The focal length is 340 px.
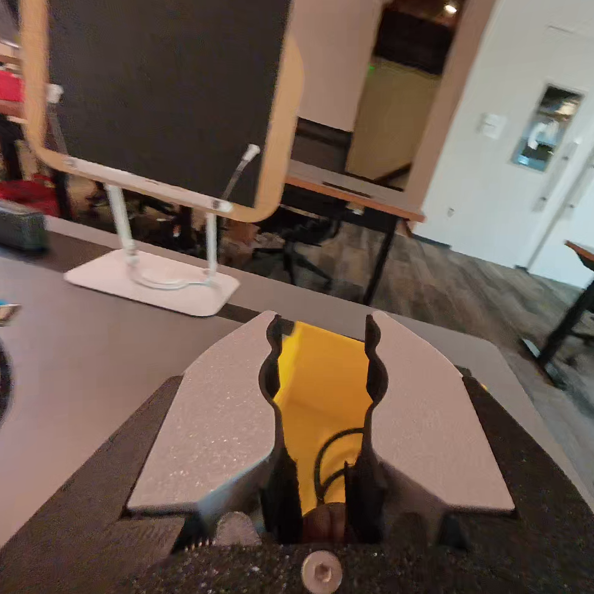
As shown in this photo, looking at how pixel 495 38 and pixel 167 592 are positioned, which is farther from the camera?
pixel 495 38

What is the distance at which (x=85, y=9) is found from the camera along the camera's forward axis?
0.483m

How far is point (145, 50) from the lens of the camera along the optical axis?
1.583ft

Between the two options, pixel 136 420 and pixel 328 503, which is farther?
pixel 328 503

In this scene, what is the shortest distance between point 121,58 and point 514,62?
470.0 cm

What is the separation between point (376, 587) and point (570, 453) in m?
2.009

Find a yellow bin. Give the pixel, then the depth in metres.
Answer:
(317,379), 0.380 metres

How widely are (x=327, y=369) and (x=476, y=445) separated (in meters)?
0.307

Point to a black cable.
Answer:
[319, 466]

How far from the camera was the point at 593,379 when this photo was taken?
2120 millimetres

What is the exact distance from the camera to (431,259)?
3944mm

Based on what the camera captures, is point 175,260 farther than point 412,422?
Yes

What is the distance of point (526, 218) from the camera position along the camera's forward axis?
168.34 inches

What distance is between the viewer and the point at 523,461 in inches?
2.49

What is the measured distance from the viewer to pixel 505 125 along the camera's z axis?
398.9cm

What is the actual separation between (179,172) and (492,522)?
523 mm

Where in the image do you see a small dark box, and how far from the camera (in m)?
[12, 223], 0.574 m

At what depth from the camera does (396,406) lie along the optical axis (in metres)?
0.079

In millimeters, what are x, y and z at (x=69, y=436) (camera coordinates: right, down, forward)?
(-199, 126, 309)

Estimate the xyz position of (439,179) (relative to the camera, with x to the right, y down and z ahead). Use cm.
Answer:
(180.4, -142.3, 432.7)
